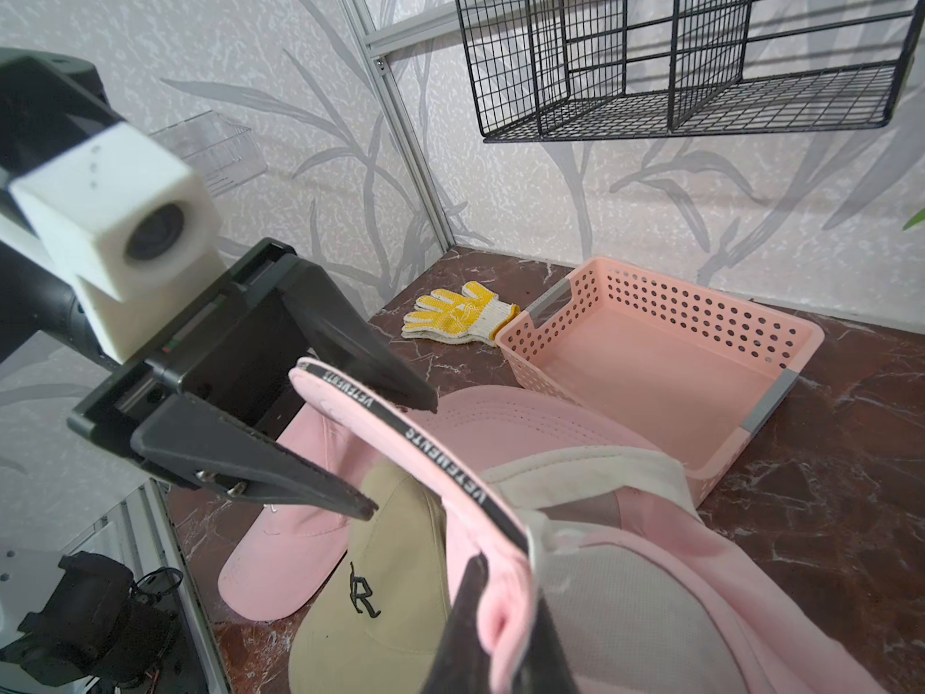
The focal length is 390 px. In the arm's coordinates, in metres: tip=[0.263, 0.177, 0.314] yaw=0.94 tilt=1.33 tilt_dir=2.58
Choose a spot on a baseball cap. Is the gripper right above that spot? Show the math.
Baseball cap: at (368, 634)
Going straight down, the gripper lands at: (499, 572)
Error right in the image ≈ -0.216 m
Error up in the image ≈ 0.075 m (measured parallel to the ground, though from here the point appears below the landing spot)
Image right, in the arm's axes = (cos(yaw), sin(yaw)) = (cos(0.94), sin(0.94)) = (0.590, 0.808)
Image up, in the arm's axes = (-sin(yaw), cos(yaw)) = (-0.808, 0.590)
Move = error right * image right + error up * image up = -0.216 * (0.590, 0.808) + 0.075 * (-0.808, 0.590) = (-0.188, -0.130) m
New position = tip + move = (0.263, 0.177) + (-0.188, -0.130) = (0.075, 0.047) m
Length of the move = sqrt((-0.188)^2 + (-0.130)^2) = 0.229 m
Lined up (within 0.02 m)? 0.229 >= 0.02, so no
